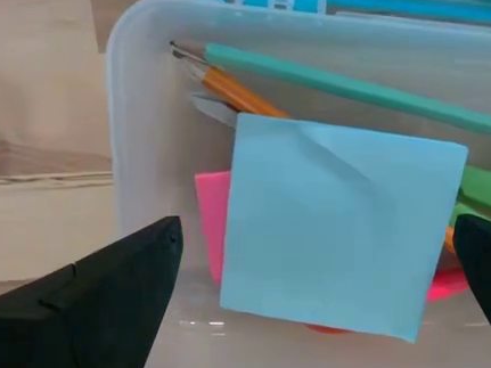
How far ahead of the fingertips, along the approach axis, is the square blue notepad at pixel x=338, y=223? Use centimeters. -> 1.7 centimeters
